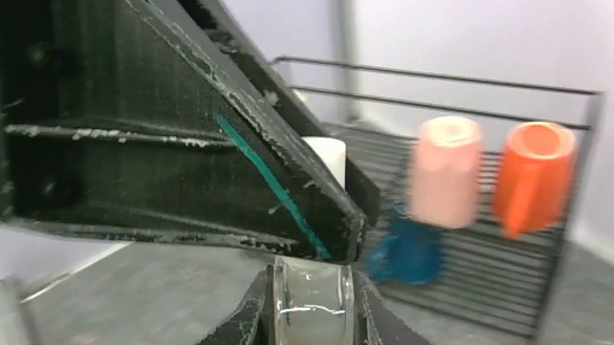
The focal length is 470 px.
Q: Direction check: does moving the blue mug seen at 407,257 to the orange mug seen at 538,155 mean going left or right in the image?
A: right
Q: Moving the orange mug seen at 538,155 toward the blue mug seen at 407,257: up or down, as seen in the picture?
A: down
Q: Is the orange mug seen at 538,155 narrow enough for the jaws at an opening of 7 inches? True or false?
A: true
